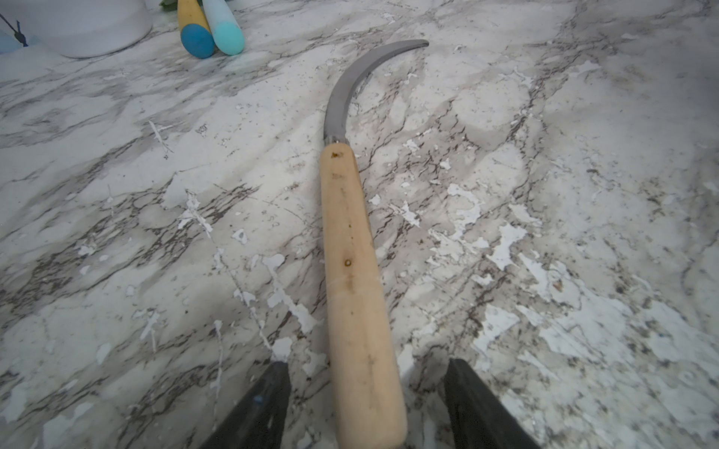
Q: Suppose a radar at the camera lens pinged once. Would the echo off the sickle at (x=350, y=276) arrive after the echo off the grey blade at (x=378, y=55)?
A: No
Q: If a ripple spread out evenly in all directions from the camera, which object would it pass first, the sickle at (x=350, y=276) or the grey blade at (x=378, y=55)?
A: The sickle
